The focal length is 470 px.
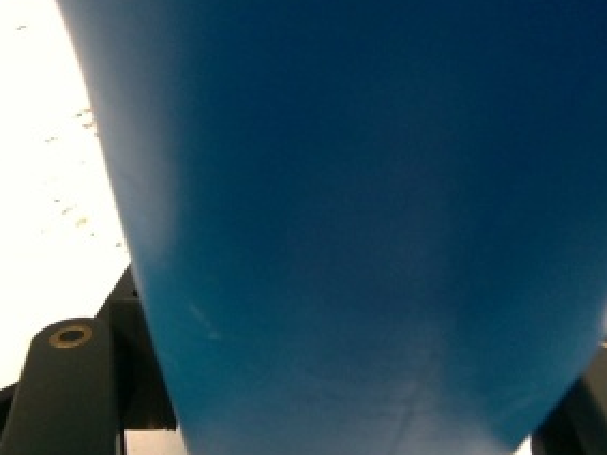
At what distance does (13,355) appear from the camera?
155 millimetres

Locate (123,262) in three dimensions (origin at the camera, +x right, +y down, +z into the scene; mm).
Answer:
(-74, 14, 185)

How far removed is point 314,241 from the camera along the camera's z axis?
0.04 metres

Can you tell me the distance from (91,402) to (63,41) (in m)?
0.30

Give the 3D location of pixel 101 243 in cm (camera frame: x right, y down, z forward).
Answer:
(-8.5, 0.7, 19.0)

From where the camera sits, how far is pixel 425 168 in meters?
0.04

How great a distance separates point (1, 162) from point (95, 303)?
10.4cm

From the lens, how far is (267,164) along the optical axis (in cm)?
4.0

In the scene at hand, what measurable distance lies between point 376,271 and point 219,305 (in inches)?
0.72

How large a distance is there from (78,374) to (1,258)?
148 millimetres

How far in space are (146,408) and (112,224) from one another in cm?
13.4

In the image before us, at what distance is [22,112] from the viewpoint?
0.24 metres

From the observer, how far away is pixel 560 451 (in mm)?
73

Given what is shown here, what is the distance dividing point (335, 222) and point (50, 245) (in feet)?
0.59

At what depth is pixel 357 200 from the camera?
4.2 centimetres

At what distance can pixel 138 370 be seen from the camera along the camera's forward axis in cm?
8.0

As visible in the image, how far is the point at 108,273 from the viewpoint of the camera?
0.593 ft

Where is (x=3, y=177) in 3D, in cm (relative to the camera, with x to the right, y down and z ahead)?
(-14.4, -2.4, 21.1)
